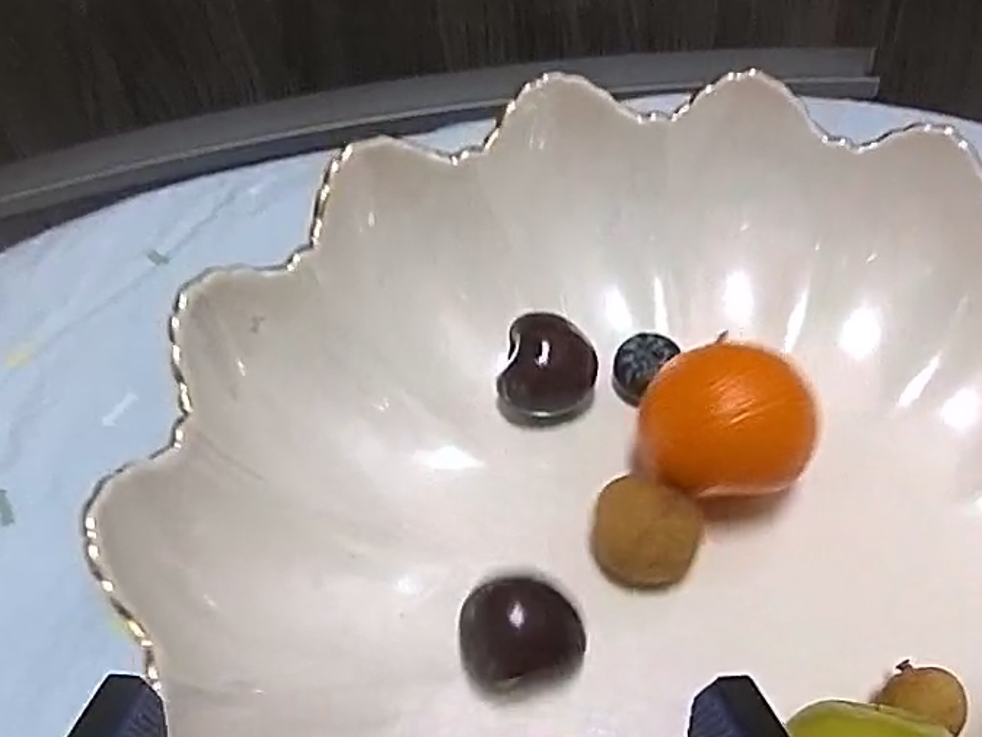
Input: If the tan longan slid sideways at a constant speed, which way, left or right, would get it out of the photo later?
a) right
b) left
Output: b
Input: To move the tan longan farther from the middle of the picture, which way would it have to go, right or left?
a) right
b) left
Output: a
